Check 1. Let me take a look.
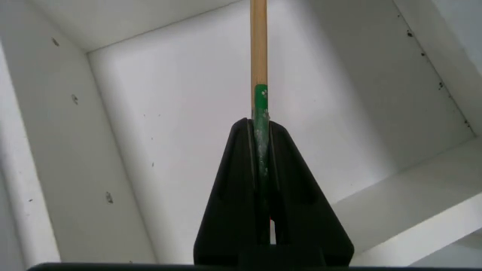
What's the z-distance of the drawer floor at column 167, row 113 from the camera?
That's 31.0cm.

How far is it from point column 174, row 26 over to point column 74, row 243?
Around 26.6cm, point to point.

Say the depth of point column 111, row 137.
I'd estimate 28.4cm.

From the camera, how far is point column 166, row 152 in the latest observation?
Close to 29.9cm.

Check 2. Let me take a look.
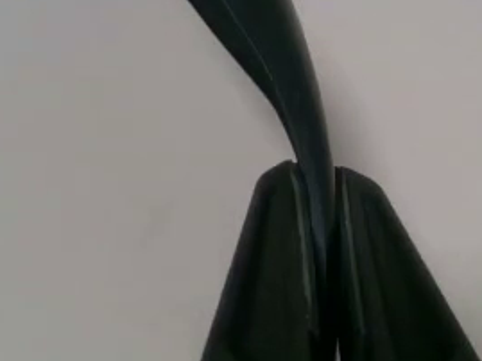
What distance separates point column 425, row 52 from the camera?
22.8cm.

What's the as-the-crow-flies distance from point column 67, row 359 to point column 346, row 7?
They're about 16.6cm apart.

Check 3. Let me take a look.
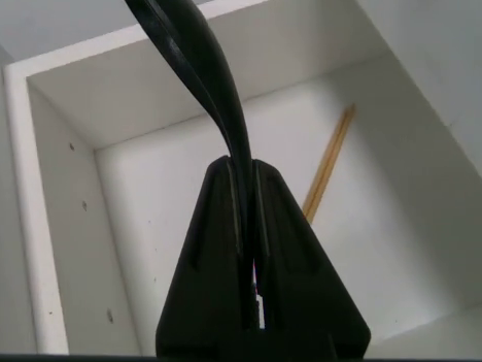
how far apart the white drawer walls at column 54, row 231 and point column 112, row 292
My estimate is 9.5cm.

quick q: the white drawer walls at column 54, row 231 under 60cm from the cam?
Yes

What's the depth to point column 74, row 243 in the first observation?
15.5cm.

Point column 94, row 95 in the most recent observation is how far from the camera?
It's 30.4cm away.

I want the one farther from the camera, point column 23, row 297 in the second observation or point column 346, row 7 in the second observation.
My answer is point column 346, row 7 in the second observation.

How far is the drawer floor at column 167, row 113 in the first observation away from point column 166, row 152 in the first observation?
My estimate is 5.0cm.

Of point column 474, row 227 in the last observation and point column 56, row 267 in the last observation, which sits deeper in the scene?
That's point column 474, row 227 in the last observation.

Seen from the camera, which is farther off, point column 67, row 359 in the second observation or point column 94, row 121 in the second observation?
Point column 94, row 121 in the second observation, I'd say.

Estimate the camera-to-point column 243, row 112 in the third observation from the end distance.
30.6cm.

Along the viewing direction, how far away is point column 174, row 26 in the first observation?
Looks like 31.8cm.

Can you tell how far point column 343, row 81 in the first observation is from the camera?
Approximately 31.9cm.

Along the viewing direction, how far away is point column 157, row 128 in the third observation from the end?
Its depth is about 30.5cm.

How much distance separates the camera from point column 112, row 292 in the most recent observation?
Estimated at 29.5cm.

